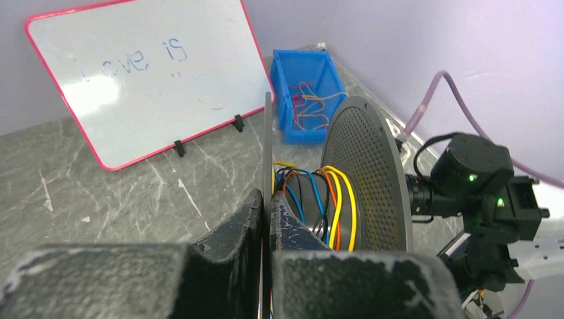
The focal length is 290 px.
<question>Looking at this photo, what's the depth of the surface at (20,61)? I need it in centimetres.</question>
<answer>52.4</answer>
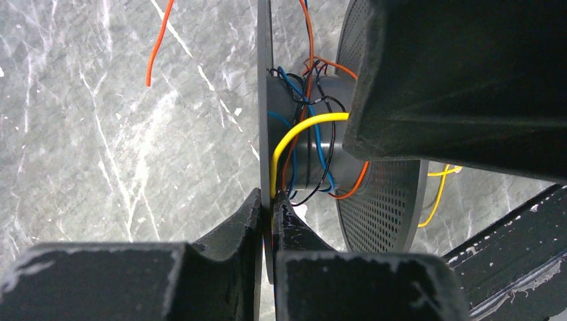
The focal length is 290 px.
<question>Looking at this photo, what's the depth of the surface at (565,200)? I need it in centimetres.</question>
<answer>31.0</answer>
